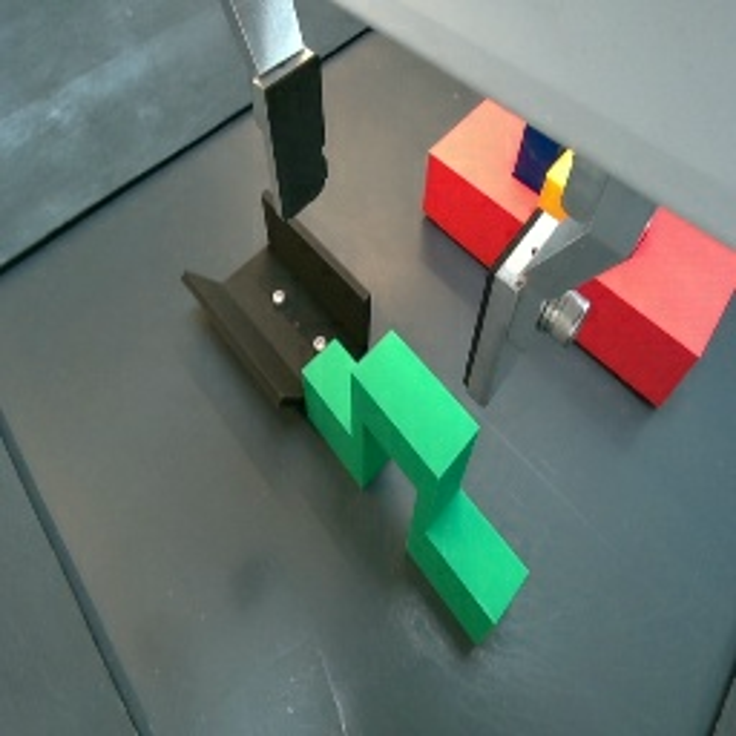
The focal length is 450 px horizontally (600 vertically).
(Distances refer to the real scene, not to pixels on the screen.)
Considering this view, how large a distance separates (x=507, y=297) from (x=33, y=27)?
47.6 centimetres

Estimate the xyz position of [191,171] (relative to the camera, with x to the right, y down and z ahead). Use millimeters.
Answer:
(-171, -150, 453)

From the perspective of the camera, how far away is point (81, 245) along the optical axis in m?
0.408

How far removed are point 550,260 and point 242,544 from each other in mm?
251

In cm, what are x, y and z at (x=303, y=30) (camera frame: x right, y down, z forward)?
(-6.6, -29.7, 52.2)

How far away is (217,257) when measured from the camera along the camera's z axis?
402 mm

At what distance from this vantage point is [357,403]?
0.245m

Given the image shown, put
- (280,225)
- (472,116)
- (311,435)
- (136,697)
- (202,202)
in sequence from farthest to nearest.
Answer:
(202,202)
(472,116)
(280,225)
(311,435)
(136,697)

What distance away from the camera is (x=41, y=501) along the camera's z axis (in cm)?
30.4

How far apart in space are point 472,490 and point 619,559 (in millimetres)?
97

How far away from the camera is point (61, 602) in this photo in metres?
0.263

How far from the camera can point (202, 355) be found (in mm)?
356

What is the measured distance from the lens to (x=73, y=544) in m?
0.292

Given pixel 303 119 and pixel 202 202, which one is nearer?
pixel 303 119

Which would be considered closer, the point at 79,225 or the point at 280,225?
the point at 280,225

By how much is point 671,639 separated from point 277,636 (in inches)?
9.34

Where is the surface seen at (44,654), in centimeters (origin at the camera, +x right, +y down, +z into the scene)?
(-17.3, 11.8, 24.4)

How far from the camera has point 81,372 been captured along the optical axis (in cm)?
34.9

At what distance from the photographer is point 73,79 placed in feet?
1.342

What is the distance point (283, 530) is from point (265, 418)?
6.6 centimetres

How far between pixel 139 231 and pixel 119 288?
0.054 meters

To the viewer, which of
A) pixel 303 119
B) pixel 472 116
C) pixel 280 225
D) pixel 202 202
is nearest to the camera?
pixel 303 119
